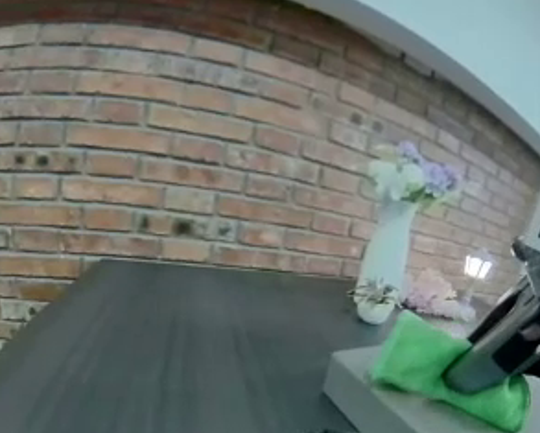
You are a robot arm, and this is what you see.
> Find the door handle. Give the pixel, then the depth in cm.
I don't see any door handle in this image.
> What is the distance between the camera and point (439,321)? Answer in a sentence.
The distance between the lens and point (439,321) is 51.3 cm.
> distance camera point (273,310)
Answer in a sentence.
In camera coordinates, point (273,310) has a depth of 45.7 cm.
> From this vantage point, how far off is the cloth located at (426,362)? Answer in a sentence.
From the lens, the cloth located at (426,362) is about 17.0 cm away.
